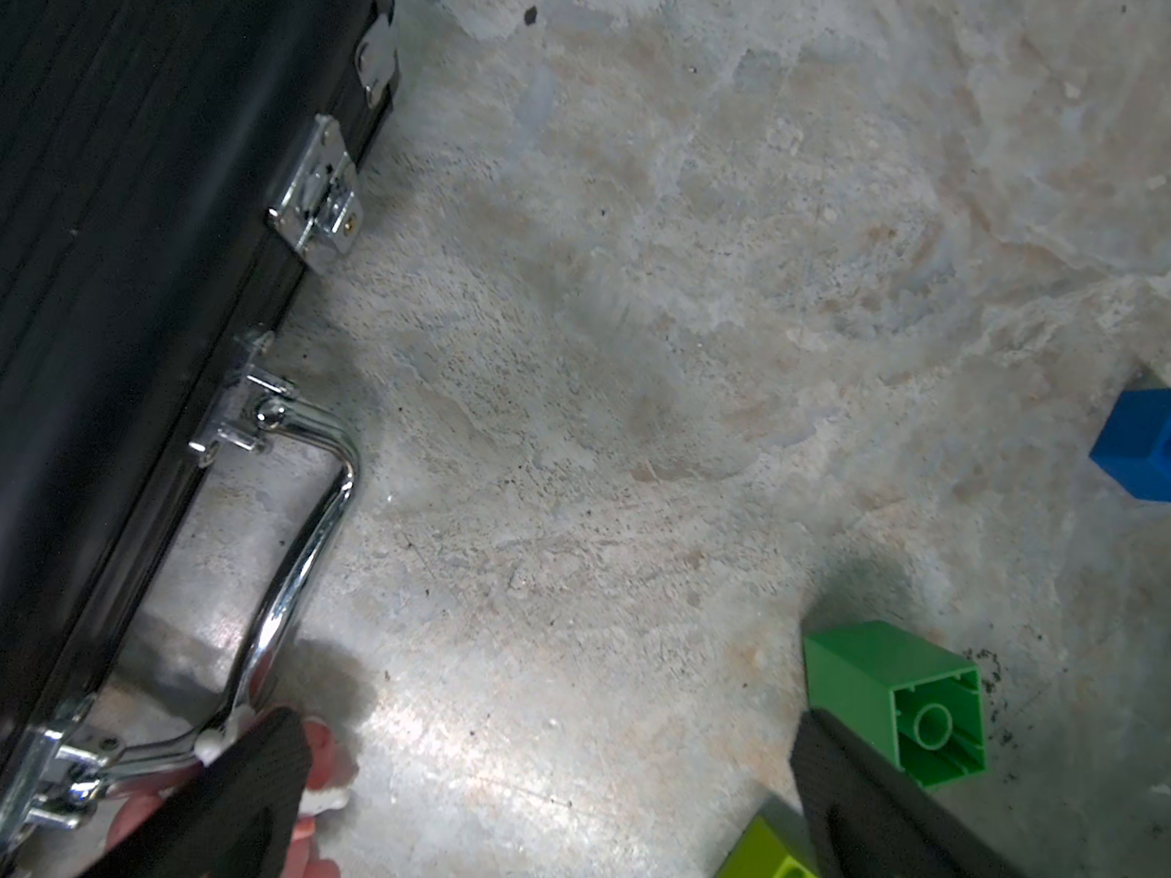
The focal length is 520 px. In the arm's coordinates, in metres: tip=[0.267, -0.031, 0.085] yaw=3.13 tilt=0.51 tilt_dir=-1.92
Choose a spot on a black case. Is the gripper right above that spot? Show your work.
Black case: at (70, 117)
Spot straight below the gripper: (506, 594)
Gap right in the picture ≈ -0.086 m
Gap up in the picture ≈ 0.105 m
Picture right, in the arm's axes = (cos(yaw), sin(yaw)) = (cos(3.13), sin(3.13)) = (-1.000, 0.012)
Picture up, in the arm's axes = (-sin(yaw), cos(yaw)) = (-0.012, -1.000)
Move = gap right * picture right + gap up * picture up = -0.086 * (-1.000, 0.012) + 0.105 * (-0.012, -1.000) = (0.085, -0.106) m
Target = tip + move = (0.267, -0.031) + (0.085, -0.106) = (0.352, -0.137) m
Distance to move = sqrt(0.085^2 + (-0.106)^2) = 0.136 m
Lined up (within 0.02 m)? 0.136 >= 0.02, so no
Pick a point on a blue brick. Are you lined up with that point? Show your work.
Blue brick: at (1133, 452)
Spot straight below the gripper: (506, 594)
Gap right in the picture ≈ 0.246 m
Gap up in the picture ≈ 0.043 m
Picture right, in the arm's axes = (cos(yaw), sin(yaw)) = (cos(3.13), sin(3.13)) = (-1.000, 0.012)
Picture up, in the arm's axes = (-sin(yaw), cos(yaw)) = (-0.012, -1.000)
Move = gap right * picture right + gap up * picture up = 0.246 * (-1.000, 0.012) + 0.043 * (-0.012, -1.000) = (-0.247, -0.040) m
Target = tip + move = (0.267, -0.031) + (-0.247, -0.040) = (0.020, -0.071) m
Distance to move = sqrt((-0.247)^2 + (-0.040)^2) = 0.250 m
Lined up (within 0.02 m)? 0.250 >= 0.02, so no
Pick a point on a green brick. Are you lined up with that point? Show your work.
Green brick: at (898, 688)
Spot straight below the gripper: (506, 594)
Gap right in the picture ≈ 0.111 m
Gap up in the picture ≈ -0.021 m
Picture right, in the arm's axes = (cos(yaw), sin(yaw)) = (cos(3.13), sin(3.13)) = (-1.000, 0.012)
Picture up, in the arm's axes = (-sin(yaw), cos(yaw)) = (-0.012, -1.000)
Move = gap right * picture right + gap up * picture up = 0.111 * (-1.000, 0.012) + (-0.021) * (-0.012, -1.000) = (-0.111, 0.022) m
Target = tip + move = (0.267, -0.031) + (-0.111, 0.022) = (0.156, -0.009) m
Distance to move = sqrt((-0.111)^2 + 0.022^2) = 0.113 m
Lined up (within 0.02 m)? 0.113 >= 0.02, so no
